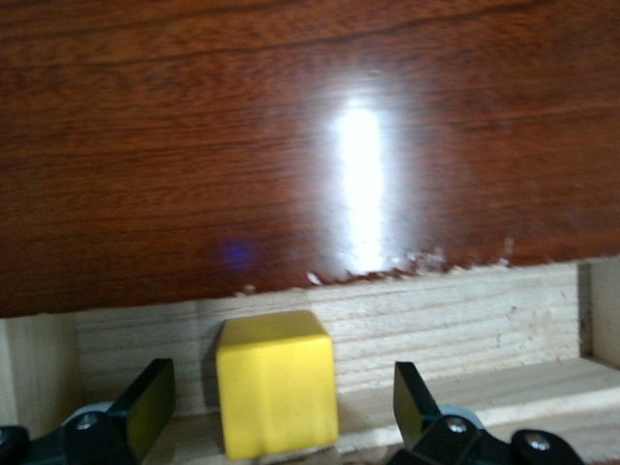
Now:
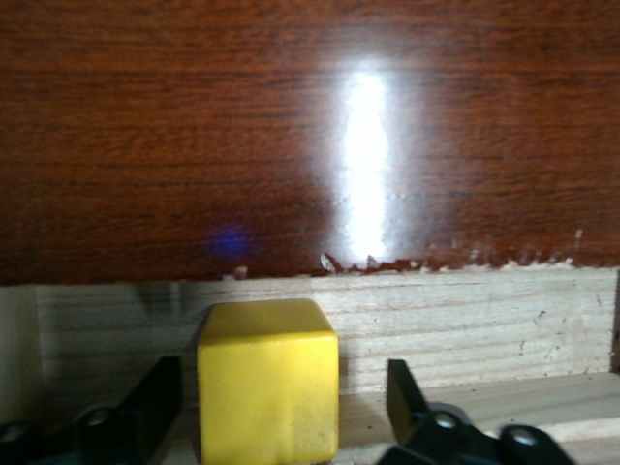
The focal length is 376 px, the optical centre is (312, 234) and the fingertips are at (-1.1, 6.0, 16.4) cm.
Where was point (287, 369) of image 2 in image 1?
[289, 368]
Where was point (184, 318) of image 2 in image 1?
[201, 333]
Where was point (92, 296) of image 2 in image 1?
[122, 320]
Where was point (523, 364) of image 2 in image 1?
[501, 355]
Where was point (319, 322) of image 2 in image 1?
[315, 327]
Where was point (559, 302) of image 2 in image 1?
[528, 298]
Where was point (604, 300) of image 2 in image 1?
[567, 294]
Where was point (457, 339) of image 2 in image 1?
[440, 337]
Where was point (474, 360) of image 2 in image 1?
[456, 355]
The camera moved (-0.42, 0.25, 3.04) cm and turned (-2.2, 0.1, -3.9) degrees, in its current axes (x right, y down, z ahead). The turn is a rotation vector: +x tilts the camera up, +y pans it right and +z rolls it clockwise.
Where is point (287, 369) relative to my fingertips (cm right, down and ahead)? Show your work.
In image 1: (289, 368)
Lens distortion: small
Corrected for the turn = (289, 368) rotated by (2.2, -0.1, 3.9) degrees = (280, 350)
Parallax in y = 350 - 369 = -19 px
Pixels from centre = 350 - 234 = 116 px
Depth = (focal length * move down - pixels from centre * move ahead) / parallax = (376 * 0.25 - 116 * 3.04) / (-19) = (94 - 352.64) / (-19) = -258.64 / (-19) = 13.6 cm
Right of the camera = (x - centre x) * depth / focal length = (287 - 312) * 13.6 / 376 = -0.9 cm
Down from the camera = (y - centre y) * depth / focal length = (369 - 234) * 13.6 / 376 = 4.9 cm
Offset = (right, down, depth) - fingertips = (-0.9, 4.9, 13.6) - (-1.1, 6.0, 16.4) = (0.2, -1.1, -2.8) cm
Between the fingers? maybe
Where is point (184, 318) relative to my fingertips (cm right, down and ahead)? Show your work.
In image 1: (201, 333)
Lens distortion: small
Corrected for the turn = (201, 333) rotated by (2.2, -0.1, 3.9) degrees = (195, 310)
Parallax in x = 195 - 184 = 11 px
Pixels from centre = 195 - 312 = -117 px
Depth = (focal length * move right - pixels from centre * move ahead) / parallax = (376 * (-0.42) - (-117) * 3.04) / 11 = (-157.92 - (-355.68)) / 11 = 197.76 / 11 = 18.0 cm
Right of the camera = (x - centre x) * depth / focal length = (184 - 312) * 18.0 / 376 = -6.1 cm
Down from the camera = (y - centre y) * depth / focal length = (318 - 234) * 18.0 / 376 = 4.0 cm
Offset = (right, down, depth) - fingertips = (-6.1, 4.0, 18.0) - (-1.1, 6.0, 16.4) = (-5.0, -2.0, 1.6) cm
Between the fingers? no
